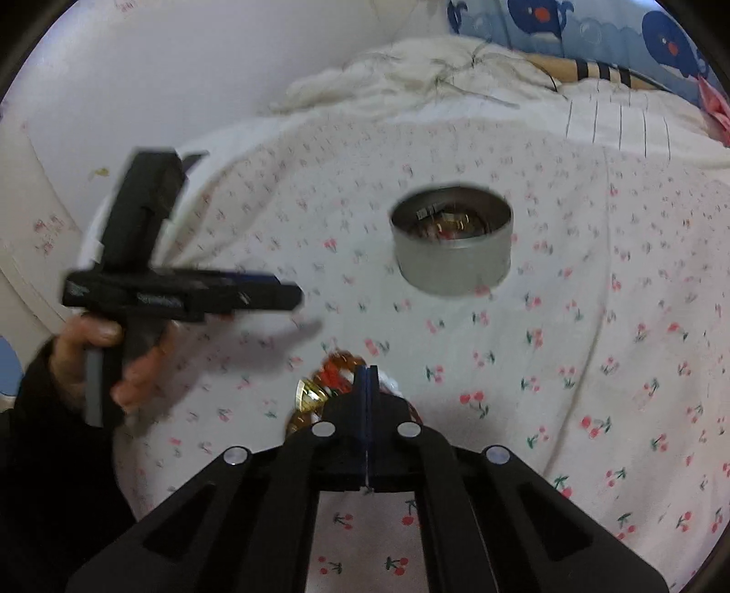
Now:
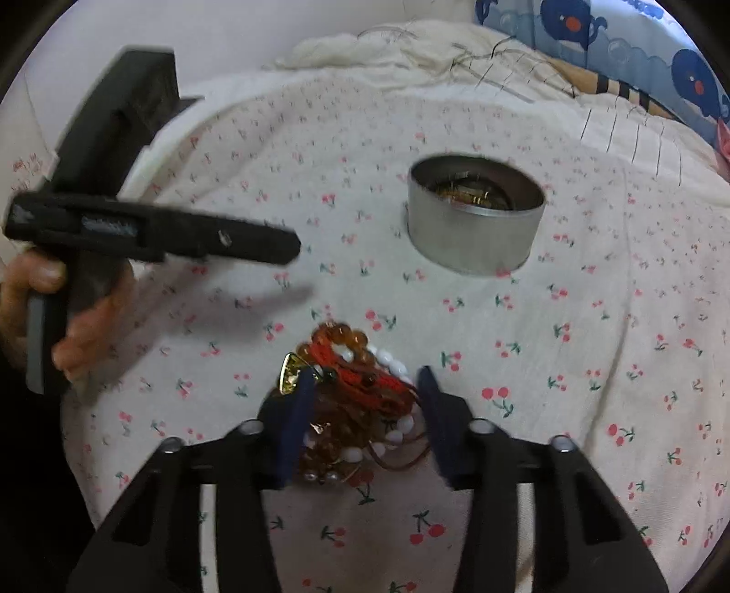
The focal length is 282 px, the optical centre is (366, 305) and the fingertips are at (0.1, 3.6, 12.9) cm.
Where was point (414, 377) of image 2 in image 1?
[404, 391]
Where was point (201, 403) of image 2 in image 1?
[239, 426]
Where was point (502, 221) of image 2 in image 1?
[474, 249]
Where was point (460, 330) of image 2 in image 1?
[442, 348]
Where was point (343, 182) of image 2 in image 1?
[342, 225]
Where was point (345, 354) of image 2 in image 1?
[349, 376]
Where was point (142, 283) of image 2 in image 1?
[182, 333]
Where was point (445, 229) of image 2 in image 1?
[426, 263]
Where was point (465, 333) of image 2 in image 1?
[446, 349]
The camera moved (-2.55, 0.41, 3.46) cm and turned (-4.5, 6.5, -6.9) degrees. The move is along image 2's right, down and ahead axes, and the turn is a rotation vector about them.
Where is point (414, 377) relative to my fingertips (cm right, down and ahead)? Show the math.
Same point in image 1: (404, 391)
Lens distortion: small
Corrected for the turn = (404, 391) rotated by (4.5, -6.5, 6.9) degrees = (362, 369)
Disparity in x = 362 − 414 = -52 px
Pixels from centre = 362 − 366 = -4 px
Depth = (focal length × move right − pixels from centre × move ahead) / disparity = (282 × (-2.55) − (-4) × 3.46) / (-52) = (-719.1 − (-13.84)) / (-52) = -705.26 / (-52) = 13.6 cm
Right of the camera ≈ 2.4 cm
Down from the camera ≈ 3.6 cm
Offset = (right, down, depth) − fingertips = (2.4, 3.6, 13.6) − (0.1, 3.6, 12.9) = (2.3, 0.0, 0.7) cm
Between the fingers? maybe
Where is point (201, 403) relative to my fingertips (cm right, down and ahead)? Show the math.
Same point in image 1: (239, 426)
Lens distortion: too large to triangulate
Depth by eye ≈ 13.5 cm
Right of the camera ≈ -9.5 cm
Down from the camera ≈ 5.7 cm
Offset = (right, down, depth) − fingertips = (-9.5, 5.7, 13.5) − (0.1, 3.6, 12.9) = (-9.6, 2.1, 0.6) cm
Between the fingers? no
